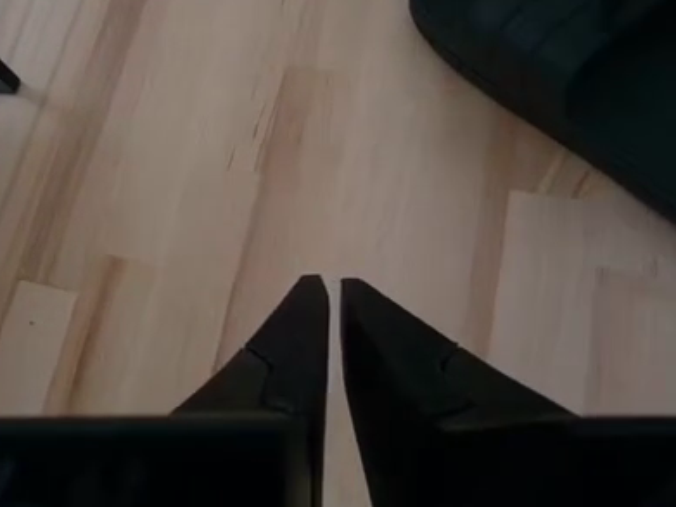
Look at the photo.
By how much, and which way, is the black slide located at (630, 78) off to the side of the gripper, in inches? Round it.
Something like 7 in to the right.
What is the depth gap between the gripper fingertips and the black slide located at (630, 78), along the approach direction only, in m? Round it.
Approx. 0.19 m.
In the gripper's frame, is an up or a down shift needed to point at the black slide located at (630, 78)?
Go up.
